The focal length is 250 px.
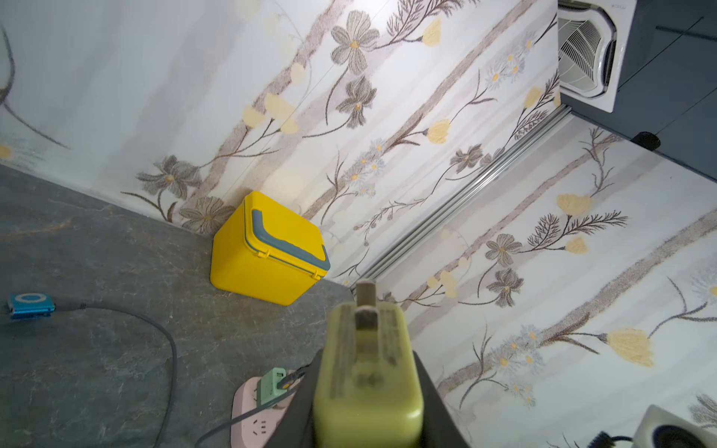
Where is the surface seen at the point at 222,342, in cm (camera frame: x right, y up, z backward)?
(-25.8, -20.4, -45.2)

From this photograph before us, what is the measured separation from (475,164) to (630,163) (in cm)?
39.0

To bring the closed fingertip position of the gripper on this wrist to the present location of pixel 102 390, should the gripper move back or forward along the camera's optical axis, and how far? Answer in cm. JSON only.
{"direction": "forward", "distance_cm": 20.5}

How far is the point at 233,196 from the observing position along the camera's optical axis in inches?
23.22

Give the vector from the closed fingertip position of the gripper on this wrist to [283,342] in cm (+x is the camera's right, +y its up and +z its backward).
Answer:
(-18.2, -20.6, -46.9)

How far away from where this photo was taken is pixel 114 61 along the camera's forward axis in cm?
36.9

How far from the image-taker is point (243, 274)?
50.9cm

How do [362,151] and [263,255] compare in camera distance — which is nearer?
[263,255]

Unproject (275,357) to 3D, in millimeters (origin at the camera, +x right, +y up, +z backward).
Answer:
(-185, -265, -522)

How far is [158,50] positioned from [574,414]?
1071 mm

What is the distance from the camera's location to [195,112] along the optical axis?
1.494ft

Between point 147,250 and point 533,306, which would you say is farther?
point 533,306

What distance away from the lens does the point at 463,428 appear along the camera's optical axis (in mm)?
699

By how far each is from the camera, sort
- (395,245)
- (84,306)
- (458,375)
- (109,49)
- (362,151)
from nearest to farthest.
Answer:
(84,306) < (109,49) < (362,151) < (458,375) < (395,245)

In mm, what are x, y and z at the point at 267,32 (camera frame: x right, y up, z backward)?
(-165, 300, -424)

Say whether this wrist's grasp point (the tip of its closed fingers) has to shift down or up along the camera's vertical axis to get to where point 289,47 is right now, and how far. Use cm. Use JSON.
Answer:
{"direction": "up", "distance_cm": 34.5}

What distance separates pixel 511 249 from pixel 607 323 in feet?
0.861

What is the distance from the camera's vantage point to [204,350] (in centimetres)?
42.0

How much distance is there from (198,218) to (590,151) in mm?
1087

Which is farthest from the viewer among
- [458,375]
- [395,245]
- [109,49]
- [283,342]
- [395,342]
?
[395,245]

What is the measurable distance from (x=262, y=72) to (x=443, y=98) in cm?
44.5

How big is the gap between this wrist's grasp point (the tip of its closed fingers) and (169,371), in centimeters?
42.0

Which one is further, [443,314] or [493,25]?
[443,314]

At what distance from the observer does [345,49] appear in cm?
49.9

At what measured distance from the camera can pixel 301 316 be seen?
668 millimetres

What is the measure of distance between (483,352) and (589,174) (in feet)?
1.883

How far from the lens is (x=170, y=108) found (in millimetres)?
435
